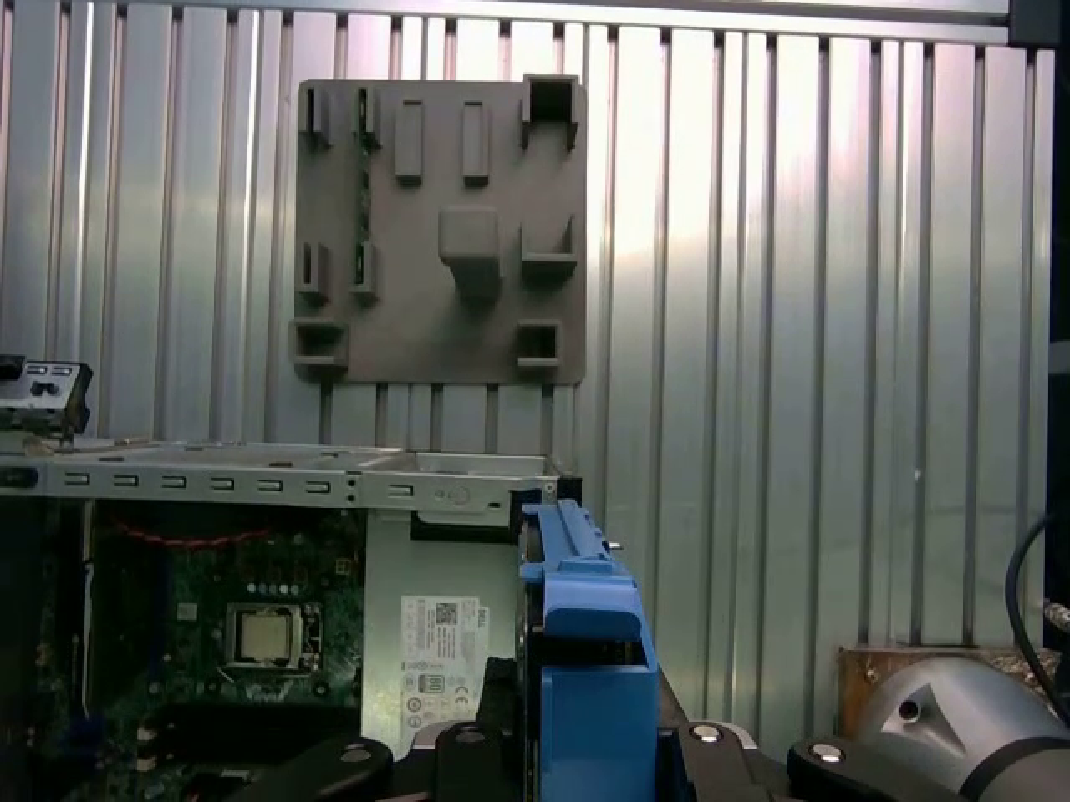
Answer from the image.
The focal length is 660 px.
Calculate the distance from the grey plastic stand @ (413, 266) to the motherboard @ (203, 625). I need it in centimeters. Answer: 28.8
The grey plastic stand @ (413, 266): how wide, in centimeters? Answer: 20.3
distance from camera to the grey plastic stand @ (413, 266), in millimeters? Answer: 467
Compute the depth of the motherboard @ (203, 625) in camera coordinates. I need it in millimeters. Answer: 450
